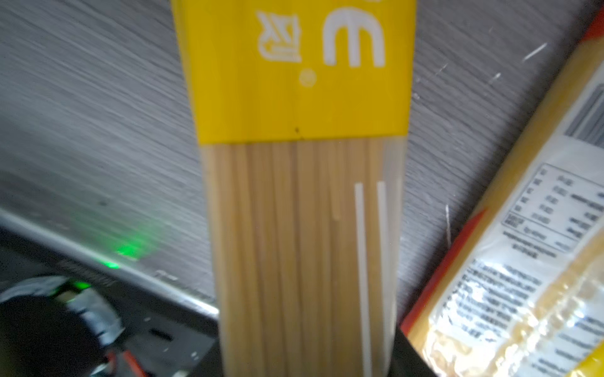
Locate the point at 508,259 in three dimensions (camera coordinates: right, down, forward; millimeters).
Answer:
(95, 36, 101)

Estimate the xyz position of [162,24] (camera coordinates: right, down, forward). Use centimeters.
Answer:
(-6.7, -6.6, 9.6)

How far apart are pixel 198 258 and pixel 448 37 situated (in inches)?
6.91

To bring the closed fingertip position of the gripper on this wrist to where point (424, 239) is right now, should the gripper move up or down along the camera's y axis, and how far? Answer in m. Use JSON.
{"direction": "up", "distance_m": 0.018}

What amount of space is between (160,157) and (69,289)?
0.101 m

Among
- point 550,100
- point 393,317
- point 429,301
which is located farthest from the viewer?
point 429,301

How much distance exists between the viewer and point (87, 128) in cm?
11.1

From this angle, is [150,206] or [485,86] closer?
[485,86]

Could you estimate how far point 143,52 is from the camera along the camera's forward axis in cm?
10.0

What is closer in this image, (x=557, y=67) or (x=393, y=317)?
(x=393, y=317)

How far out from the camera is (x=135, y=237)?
0.131 meters

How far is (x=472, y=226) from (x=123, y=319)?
0.221 m

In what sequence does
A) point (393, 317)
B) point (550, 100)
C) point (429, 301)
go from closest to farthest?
1. point (393, 317)
2. point (550, 100)
3. point (429, 301)

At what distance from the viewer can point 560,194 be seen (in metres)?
0.091

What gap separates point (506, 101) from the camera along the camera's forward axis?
0.101 m

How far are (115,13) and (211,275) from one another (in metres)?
0.138

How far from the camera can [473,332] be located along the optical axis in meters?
0.112

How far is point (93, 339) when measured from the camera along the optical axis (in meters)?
0.127

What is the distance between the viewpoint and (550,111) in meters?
0.092

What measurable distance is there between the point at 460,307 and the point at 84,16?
0.743 ft

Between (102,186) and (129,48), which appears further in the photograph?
(102,186)

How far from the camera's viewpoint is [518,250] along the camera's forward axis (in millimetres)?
99

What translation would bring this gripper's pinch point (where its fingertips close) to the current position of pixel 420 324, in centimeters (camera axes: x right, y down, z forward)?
(6.5, 2.8, 2.9)

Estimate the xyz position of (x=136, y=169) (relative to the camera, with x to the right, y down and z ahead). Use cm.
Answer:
(-9.7, -0.6, 11.8)

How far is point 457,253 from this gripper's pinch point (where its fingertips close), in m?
0.082

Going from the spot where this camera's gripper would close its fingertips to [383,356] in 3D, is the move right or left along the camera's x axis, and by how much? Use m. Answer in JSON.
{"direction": "right", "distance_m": 0.021}

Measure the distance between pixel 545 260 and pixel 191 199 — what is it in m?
0.182
